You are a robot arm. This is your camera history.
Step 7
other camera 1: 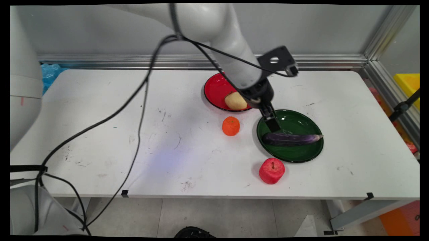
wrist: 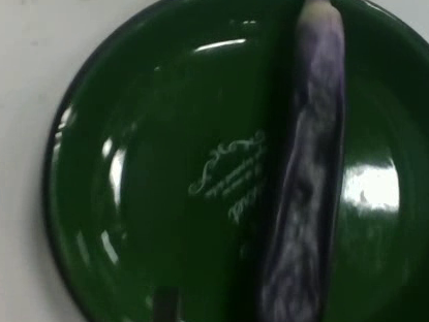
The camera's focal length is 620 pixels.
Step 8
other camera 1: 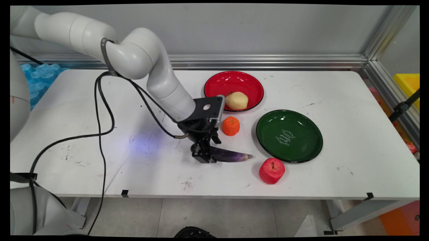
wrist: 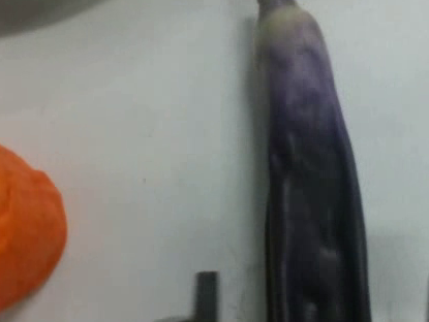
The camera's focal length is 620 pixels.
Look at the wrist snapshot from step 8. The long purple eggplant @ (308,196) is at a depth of 21.1 centimetres.
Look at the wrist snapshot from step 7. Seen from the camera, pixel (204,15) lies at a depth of 36.5 centimetres.
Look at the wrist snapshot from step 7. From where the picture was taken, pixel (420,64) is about 35.1 centimetres away.
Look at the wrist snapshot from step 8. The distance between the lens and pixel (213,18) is 25.0 centimetres.
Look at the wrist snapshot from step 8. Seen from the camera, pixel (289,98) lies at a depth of 21.7 centimetres.
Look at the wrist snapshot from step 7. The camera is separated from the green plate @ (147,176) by 35.0 centimetres.
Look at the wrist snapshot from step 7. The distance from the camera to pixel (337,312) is 31.9 centimetres.
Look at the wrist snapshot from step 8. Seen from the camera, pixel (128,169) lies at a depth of 24.1 centimetres.
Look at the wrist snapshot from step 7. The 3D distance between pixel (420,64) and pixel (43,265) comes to 23.3 centimetres.
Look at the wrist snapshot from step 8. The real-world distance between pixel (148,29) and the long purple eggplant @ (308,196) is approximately 9.5 centimetres.
